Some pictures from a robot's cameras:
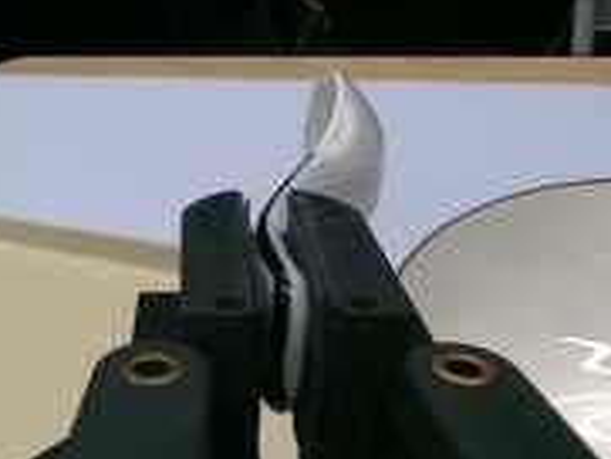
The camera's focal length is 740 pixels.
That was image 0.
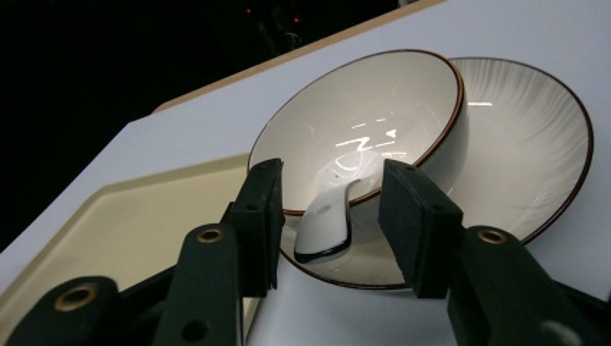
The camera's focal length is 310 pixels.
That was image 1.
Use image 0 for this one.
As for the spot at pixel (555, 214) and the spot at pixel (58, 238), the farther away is the spot at pixel (58, 238).
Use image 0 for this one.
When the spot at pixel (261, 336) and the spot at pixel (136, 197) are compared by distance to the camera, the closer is the spot at pixel (261, 336).
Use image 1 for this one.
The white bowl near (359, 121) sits 197 mm from the camera.
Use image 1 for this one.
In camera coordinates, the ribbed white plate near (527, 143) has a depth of 168 mm.
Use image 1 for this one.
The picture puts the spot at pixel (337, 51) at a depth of 415 mm.
